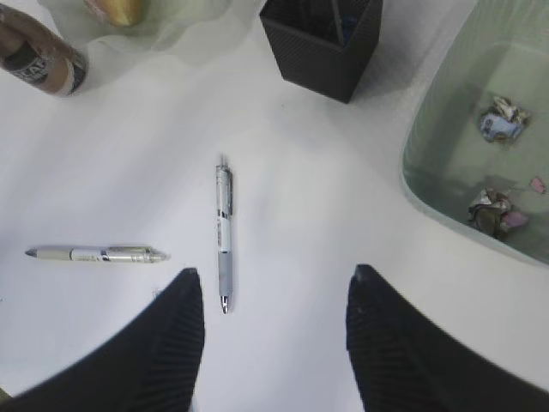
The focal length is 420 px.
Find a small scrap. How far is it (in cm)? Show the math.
Location: (503, 122)
Edges: (487, 112), (519, 134)
Apparent size = sqrt((519 - 487)^2 + (134 - 112)^2) = 39 px
True size: about 3.2 cm
Distance = focal length * true size / apparent size = 420 * 3.2 / 39 = 34.5 cm
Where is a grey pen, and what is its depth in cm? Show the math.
Location: (224, 176)
Edges: (224, 158), (226, 312)
Apparent size = sqrt((226 - 224)^2 + (312 - 158)^2) = 154 px
True size: about 14.7 cm
Distance = focal length * true size / apparent size = 420 * 14.7 / 154 = 40.1 cm
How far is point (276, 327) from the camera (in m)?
0.38
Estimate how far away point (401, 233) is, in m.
0.37
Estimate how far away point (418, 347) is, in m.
0.08
